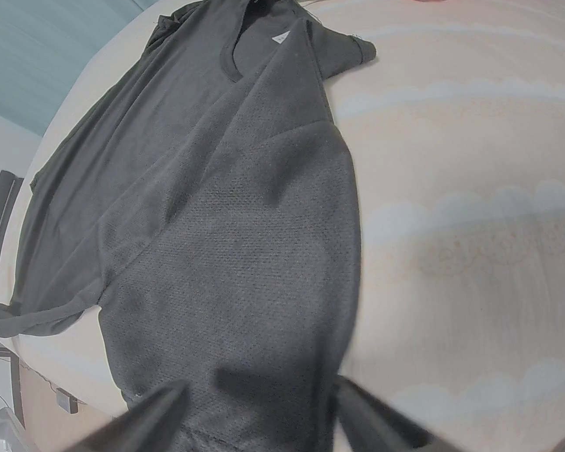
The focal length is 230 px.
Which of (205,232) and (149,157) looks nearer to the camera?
(205,232)

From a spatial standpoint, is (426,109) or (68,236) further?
(68,236)

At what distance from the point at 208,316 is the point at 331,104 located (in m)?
0.145

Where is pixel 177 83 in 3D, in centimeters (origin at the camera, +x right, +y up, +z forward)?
(-10.3, 15.3, 20.5)

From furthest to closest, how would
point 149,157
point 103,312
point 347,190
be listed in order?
point 149,157, point 103,312, point 347,190

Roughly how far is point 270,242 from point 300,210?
0.020 metres

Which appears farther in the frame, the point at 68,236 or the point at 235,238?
the point at 68,236

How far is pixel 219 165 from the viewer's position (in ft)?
0.393

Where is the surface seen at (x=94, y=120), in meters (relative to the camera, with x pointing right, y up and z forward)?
(-0.282, 0.179, 0.272)

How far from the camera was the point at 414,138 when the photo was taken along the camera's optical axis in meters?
0.108

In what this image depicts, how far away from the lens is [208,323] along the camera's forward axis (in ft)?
0.395

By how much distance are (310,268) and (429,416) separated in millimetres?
80

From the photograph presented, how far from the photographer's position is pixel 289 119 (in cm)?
12.0

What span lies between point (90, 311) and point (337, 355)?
18.9 centimetres

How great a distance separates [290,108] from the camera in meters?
0.121

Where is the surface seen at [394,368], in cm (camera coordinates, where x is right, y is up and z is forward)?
(4.6, -5.3, 7.4)

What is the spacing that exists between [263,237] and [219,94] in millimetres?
132

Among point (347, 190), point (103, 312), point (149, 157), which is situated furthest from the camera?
point (149, 157)

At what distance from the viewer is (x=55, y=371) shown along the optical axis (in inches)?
5.32

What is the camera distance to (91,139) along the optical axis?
0.254 m

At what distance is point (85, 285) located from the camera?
0.143 m

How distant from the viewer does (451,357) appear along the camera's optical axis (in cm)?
6.9

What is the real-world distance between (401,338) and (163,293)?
0.419ft
